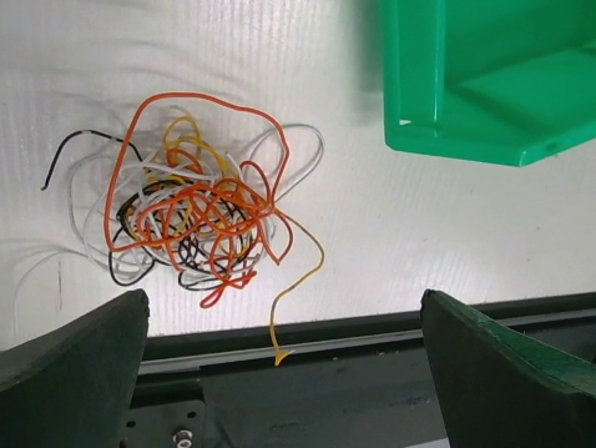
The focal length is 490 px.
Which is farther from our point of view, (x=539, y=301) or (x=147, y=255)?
(x=539, y=301)

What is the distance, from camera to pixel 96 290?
0.27m

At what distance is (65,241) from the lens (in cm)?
24.9

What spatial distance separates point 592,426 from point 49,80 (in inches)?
8.88

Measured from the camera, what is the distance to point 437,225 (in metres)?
0.34

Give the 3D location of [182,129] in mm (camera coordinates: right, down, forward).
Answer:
(-57, -46, 242)

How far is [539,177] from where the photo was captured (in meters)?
0.35

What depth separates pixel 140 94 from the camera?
0.744 ft

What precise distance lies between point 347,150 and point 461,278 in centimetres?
15.8

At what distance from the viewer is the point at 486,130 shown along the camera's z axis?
23.7 cm

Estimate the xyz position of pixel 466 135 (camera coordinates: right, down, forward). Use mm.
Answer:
(80, -42, 235)

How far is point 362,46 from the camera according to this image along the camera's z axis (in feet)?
0.83

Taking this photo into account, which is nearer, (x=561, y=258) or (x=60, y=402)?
(x=60, y=402)

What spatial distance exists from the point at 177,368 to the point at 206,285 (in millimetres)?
71

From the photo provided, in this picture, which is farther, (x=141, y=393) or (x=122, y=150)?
(x=141, y=393)

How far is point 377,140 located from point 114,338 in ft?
0.67

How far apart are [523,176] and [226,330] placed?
0.23 meters

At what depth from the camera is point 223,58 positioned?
0.761 feet

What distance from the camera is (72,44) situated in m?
0.21

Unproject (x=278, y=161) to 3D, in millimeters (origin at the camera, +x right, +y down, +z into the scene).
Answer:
(-11, -34, 269)

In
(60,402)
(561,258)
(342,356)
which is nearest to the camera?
(60,402)

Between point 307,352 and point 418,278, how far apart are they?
97 mm

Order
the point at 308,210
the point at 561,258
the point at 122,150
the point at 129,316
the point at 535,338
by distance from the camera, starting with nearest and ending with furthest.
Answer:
the point at 129,316 < the point at 122,150 < the point at 308,210 < the point at 561,258 < the point at 535,338
